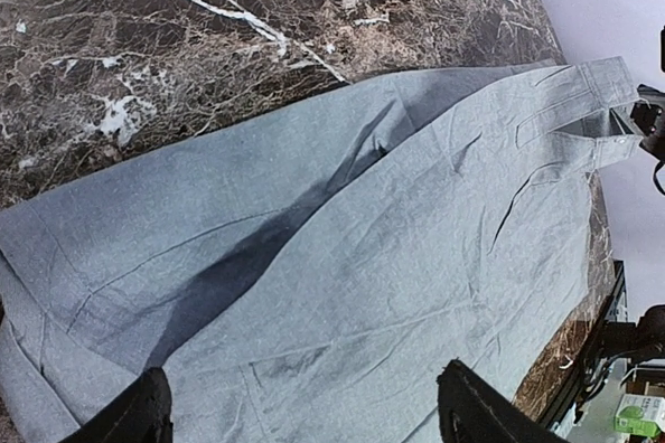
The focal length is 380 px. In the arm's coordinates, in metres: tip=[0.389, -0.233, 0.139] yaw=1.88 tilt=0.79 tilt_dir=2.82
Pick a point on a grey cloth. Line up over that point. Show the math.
Grey cloth: at (302, 257)
Going straight down, the gripper lands at: (204, 328)
Gap right in the picture: about 0.058 m
Gap up in the picture: about 0.035 m
Picture right, in the arm's axes = (cos(yaw), sin(yaw)) = (cos(1.88), sin(1.88)) = (-0.304, 0.953)
Picture up, in the arm's axes = (-sin(yaw), cos(yaw)) = (-0.953, -0.304)
Move = gap right * picture right + gap up * picture up = 0.058 * (-0.304, 0.953) + 0.035 * (-0.953, -0.304) = (-0.051, 0.045) m
Goal = tip + move = (0.389, -0.233) + (-0.051, 0.045) = (0.338, -0.188) m
Distance to move = sqrt((-0.051)^2 + 0.045^2) = 0.068 m
Lined up already (within 0.02 m)? 0.068 >= 0.02, so no
